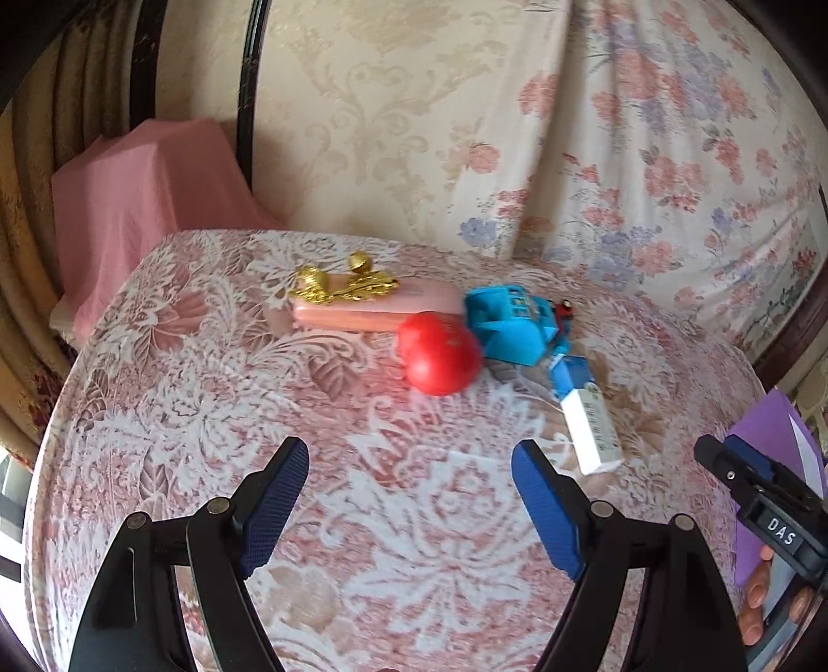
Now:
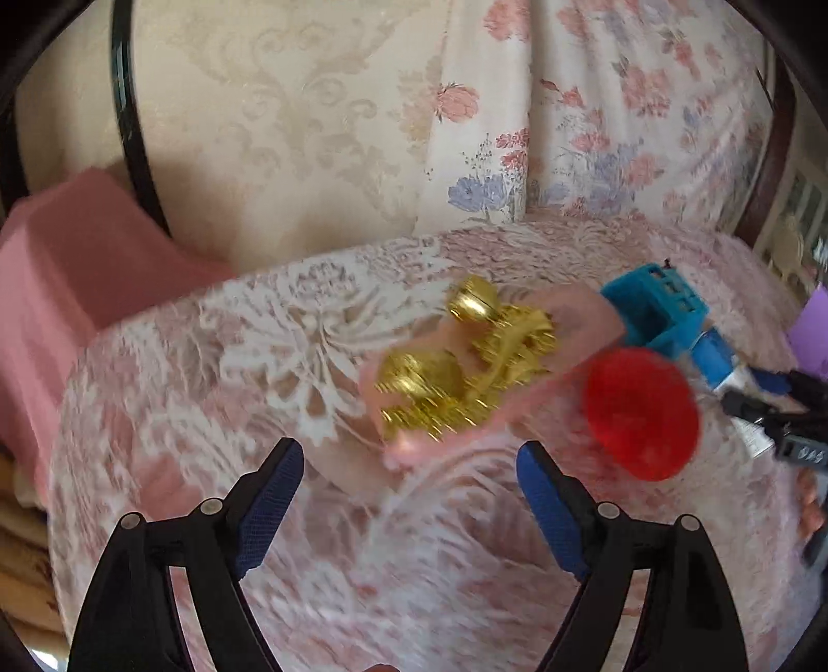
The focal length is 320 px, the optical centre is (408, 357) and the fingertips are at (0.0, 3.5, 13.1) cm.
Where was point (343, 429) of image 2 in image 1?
[285, 306]
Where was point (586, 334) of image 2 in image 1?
[418, 300]
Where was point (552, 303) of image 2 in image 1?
[413, 281]
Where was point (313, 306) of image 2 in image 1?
[306, 256]
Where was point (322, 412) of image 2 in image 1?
[281, 297]
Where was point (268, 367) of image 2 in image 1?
[269, 273]
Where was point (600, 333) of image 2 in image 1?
[429, 304]
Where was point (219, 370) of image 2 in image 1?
[246, 267]
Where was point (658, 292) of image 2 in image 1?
[504, 301]
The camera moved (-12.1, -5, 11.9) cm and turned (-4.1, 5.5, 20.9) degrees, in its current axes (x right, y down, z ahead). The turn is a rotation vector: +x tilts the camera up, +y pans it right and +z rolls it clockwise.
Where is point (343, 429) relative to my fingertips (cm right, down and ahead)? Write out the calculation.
In image 1: (285, 306)
Lens distortion: too large to triangulate
Estimated depth ~ 14.0 cm
Right of the camera ~ -2.9 cm
Down from the camera ~ 3.3 cm
Offset = (right, down, depth) - fingertips = (-2.9, 3.3, 14.0) - (0.0, 3.5, 13.1) = (-2.9, -0.2, 0.9) cm
Between the fingers? maybe
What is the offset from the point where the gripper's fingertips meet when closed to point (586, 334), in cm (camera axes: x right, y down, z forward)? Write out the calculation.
In image 1: (418, 300)
Lens distortion: too large to triangulate
Estimated depth ~ 13.7 cm
Right of the camera ~ 8.6 cm
Down from the camera ~ -1.1 cm
Offset = (right, down, depth) - fingertips = (8.6, -1.1, 13.7) - (0.0, 3.5, 13.1) = (8.6, -4.6, 0.6) cm
Between the fingers? no
